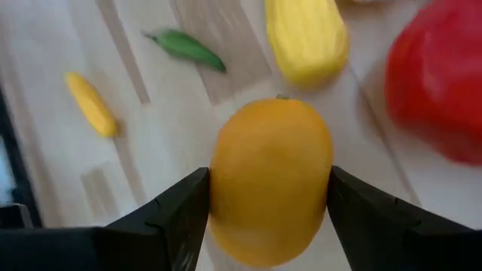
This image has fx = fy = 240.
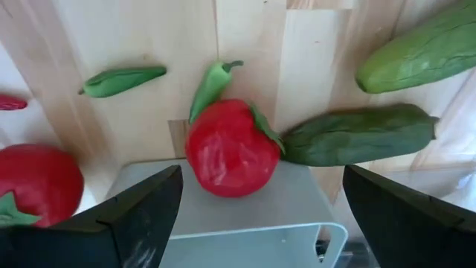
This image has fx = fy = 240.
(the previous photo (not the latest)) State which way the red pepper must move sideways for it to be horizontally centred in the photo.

left

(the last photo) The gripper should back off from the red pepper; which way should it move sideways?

right

